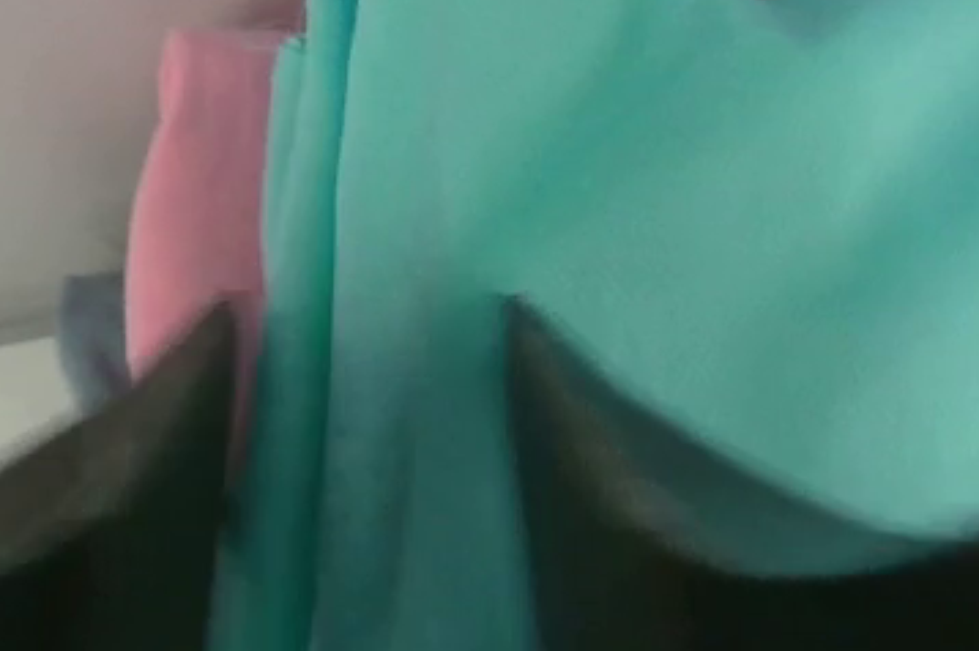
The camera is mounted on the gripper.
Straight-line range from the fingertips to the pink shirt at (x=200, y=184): 4 cm.
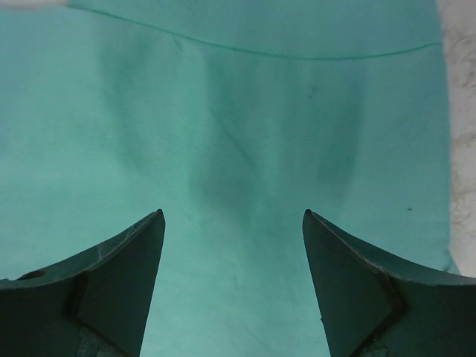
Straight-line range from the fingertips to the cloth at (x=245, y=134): 5 cm.
